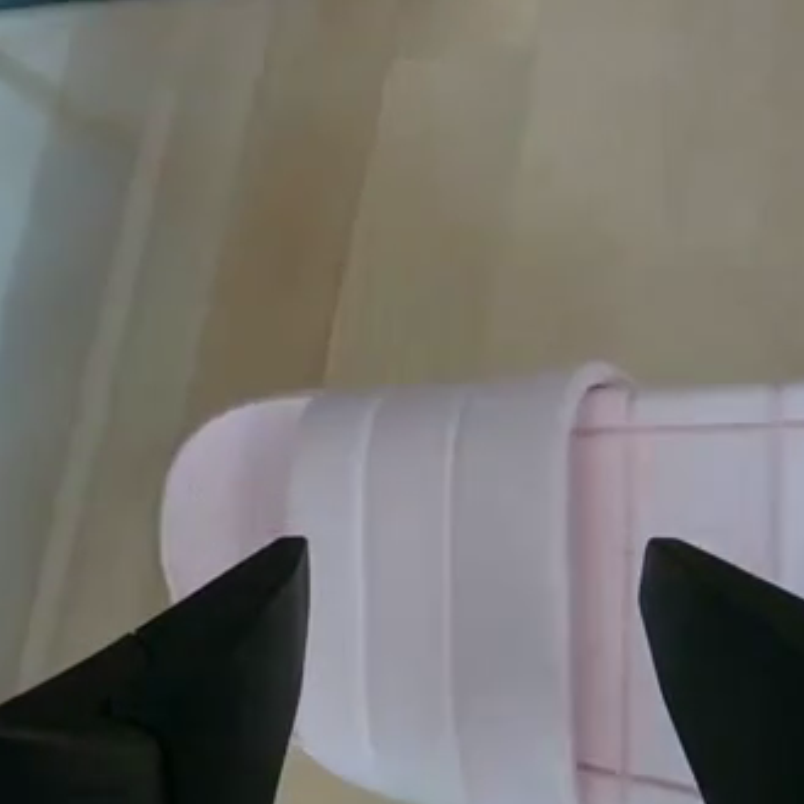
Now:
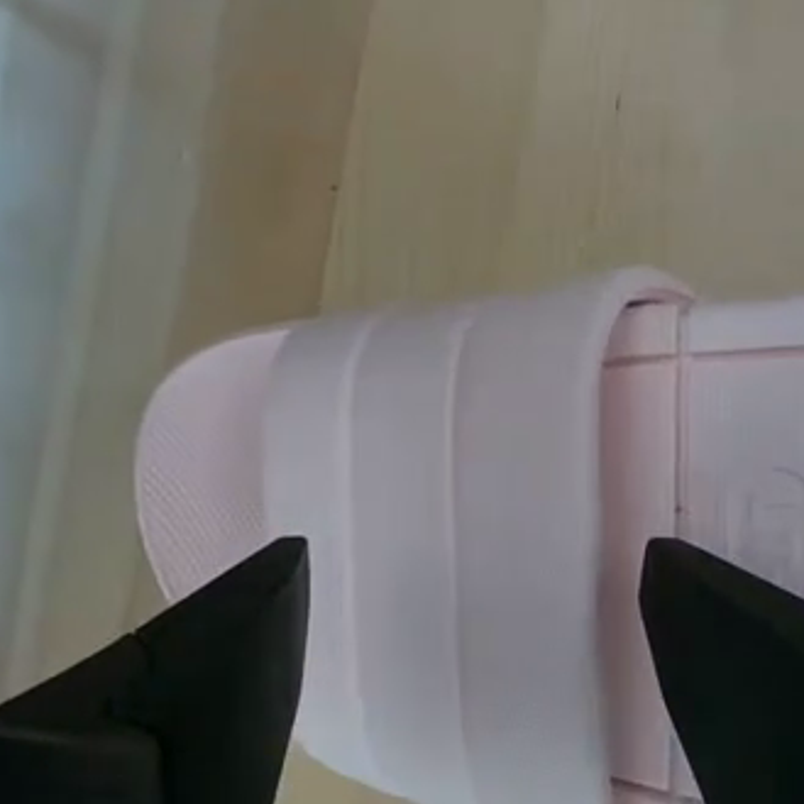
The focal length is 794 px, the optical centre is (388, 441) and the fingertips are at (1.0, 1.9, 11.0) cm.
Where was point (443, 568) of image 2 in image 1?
[439, 596]
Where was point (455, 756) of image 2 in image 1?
[446, 747]
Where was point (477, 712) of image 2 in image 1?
[466, 709]
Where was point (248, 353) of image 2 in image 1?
[266, 417]
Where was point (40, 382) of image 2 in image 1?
[58, 439]
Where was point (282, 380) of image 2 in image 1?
[307, 438]
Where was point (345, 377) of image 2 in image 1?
[362, 439]
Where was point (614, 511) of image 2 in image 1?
[581, 550]
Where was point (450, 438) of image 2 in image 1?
[451, 489]
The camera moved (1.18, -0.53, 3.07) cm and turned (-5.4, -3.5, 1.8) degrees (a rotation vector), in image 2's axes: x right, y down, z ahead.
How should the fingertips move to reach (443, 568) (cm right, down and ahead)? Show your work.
In image 1: (439, 596)
Lens distortion: small
Without the rotation = (439, 596) rotated by (5.4, 3.5, -1.8) degrees = (491, 518)
Disparity in y = 518 - 568 = -50 px
Pixels from centre = 518 - 441 = 77 px
Depth = (focal length · move down - pixels from centre · move ahead) / disparity = (794 · (-0.53) - 77 · 3.07) / (-50) = (-420.82 - 236.39) / (-50) = -657.21 / (-50) = 13.1 cm
Right of the camera = (x - centre x) · depth / focal length = (443 - 388) · 13.1 / 794 = 0.9 cm
Down from the camera = (y - centre y) · depth / focal length = (568 - 441) · 13.1 / 794 = 2.1 cm
From the fingertips = (right, down, depth) - fingertips = (0.9, 2.1, 13.1) - (1.0, 1.9, 11.0) = (-0.1, 0.2, 2.1) cm
Between the fingers? no
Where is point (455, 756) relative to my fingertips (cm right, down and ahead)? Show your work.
In image 1: (446, 747)
Lens distortion: small
Without the rotation = (446, 747) rotated by (5.4, 3.5, -1.8) degrees = (501, 663)
Disparity in y = 663 - 756 = -93 px
Pixels from centre = 663 - 441 = 222 px
Depth = (focal length · move down - pixels from centre · move ahead) / disparity = (794 · (-0.53) - 222 · 3.07) / (-93) = (-420.82 - 681.54) / (-93) = -1102.36 / (-93) = 11.9 cm
Right of the camera = (x - centre x) · depth / focal length = (455 - 388) · 11.9 / 794 = 1.0 cm
Down from the camera = (y - centre y) · depth / focal length = (756 - 441) · 11.9 / 794 = 4.7 cm
From the fingertips = (right, down, depth) - fingertips = (1.0, 4.7, 11.9) - (1.0, 1.9, 11.0) = (0.0, 2.8, 0.9) cm
Between the fingers? no
